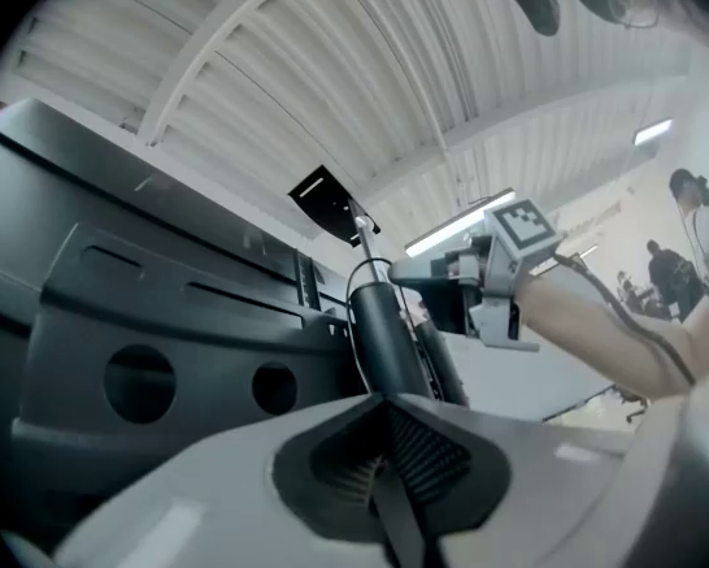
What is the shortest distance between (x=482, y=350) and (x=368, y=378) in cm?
126.5

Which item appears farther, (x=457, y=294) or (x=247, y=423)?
(x=457, y=294)

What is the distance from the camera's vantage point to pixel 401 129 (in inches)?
47.90

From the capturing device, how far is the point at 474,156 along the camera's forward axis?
1430 mm

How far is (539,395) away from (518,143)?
2.162m

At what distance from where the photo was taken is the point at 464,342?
115.1cm

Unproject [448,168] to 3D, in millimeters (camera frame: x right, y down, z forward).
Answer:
(734, -948, 1359)

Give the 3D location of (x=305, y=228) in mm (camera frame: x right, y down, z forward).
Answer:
(-463, -530, 1824)

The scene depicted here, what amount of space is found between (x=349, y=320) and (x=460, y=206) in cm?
220.7

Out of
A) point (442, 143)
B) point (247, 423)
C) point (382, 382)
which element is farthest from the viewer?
point (442, 143)

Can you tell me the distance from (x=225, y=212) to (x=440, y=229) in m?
1.710

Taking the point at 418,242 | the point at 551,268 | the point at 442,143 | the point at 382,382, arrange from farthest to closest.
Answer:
the point at 418,242, the point at 442,143, the point at 551,268, the point at 382,382

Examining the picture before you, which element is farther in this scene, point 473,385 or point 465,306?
point 473,385

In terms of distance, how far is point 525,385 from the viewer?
0.828 m

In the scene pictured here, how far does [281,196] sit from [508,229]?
1697mm

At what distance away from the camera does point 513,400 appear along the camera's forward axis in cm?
83.6

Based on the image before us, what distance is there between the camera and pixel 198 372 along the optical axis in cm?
6.7

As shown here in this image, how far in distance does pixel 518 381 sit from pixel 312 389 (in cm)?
136.1

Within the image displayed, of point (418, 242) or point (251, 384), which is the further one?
point (418, 242)

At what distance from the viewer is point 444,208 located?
194.1cm

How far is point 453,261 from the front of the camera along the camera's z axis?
0.655ft

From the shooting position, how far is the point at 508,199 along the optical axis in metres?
1.366

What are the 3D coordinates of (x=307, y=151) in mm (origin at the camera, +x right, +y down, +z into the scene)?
(-351, -946, 1264)
